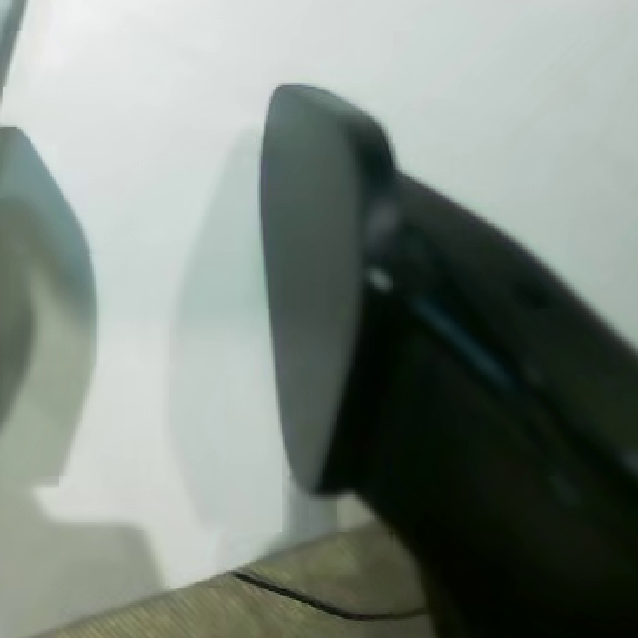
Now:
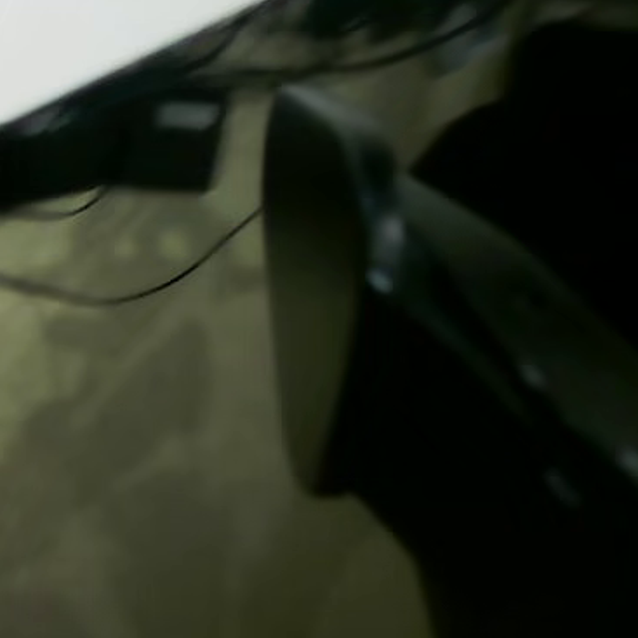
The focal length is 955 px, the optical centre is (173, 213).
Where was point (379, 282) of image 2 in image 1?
on the gripper
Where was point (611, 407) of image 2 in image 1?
on the gripper
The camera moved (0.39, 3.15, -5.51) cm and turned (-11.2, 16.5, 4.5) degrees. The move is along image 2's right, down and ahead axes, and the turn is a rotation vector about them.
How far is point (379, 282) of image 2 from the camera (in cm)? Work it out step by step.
In image 1: it moves with the camera, so can't triangulate
Depth ≈ 8.1 cm
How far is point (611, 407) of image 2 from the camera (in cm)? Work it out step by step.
In image 1: it moves with the camera, so can't triangulate
Depth ≈ 6.5 cm
